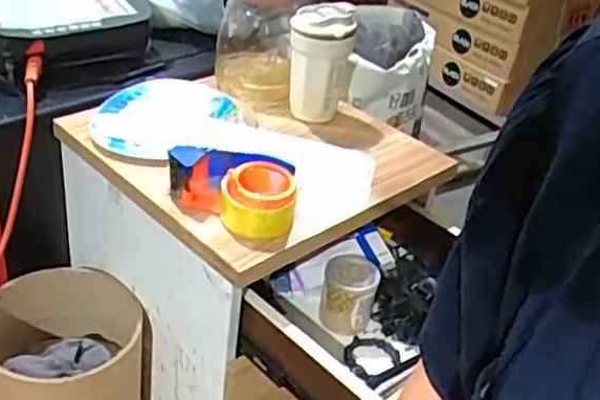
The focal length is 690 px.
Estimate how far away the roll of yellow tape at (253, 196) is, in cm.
79.2
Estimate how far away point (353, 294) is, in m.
0.845
